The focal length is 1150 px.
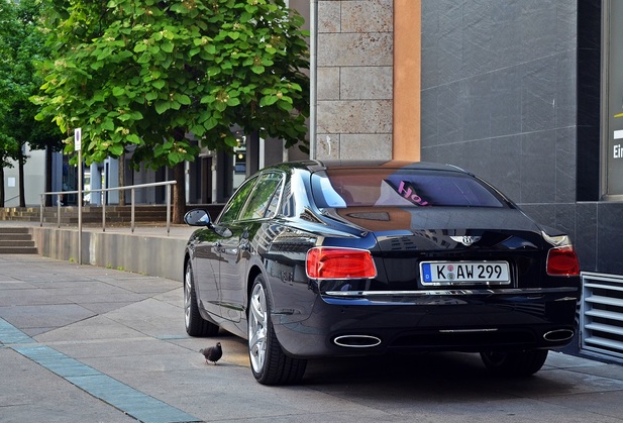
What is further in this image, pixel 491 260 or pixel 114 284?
pixel 114 284

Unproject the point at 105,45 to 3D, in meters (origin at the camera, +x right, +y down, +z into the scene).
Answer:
(-4.25, -3.42, 23.83)

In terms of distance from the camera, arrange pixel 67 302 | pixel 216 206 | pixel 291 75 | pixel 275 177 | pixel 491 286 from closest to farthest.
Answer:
pixel 491 286
pixel 275 177
pixel 67 302
pixel 291 75
pixel 216 206

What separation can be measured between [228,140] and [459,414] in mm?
18701

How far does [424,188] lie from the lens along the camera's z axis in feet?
25.1

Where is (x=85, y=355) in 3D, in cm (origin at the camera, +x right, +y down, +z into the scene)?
(-176, 112, 899)

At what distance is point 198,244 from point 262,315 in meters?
2.41

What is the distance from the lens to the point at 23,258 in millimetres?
25629

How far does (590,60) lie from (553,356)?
243 centimetres

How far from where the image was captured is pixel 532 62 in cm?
1008

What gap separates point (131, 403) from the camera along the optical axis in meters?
6.72

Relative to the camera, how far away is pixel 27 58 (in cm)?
4618

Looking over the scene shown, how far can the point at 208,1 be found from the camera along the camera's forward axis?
24558 millimetres

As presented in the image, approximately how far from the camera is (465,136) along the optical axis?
37.8 ft

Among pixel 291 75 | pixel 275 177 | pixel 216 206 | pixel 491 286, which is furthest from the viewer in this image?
pixel 216 206

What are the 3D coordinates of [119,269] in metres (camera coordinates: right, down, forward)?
(-3.39, 1.02, 20.41)

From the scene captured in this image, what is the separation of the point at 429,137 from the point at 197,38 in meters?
12.2

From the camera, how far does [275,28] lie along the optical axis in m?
24.9

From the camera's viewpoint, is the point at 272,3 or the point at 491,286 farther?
the point at 272,3

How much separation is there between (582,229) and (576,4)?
6.07ft

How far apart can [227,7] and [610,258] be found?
16975 mm

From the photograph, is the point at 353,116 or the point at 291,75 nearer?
the point at 353,116

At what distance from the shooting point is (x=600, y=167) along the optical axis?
936 cm
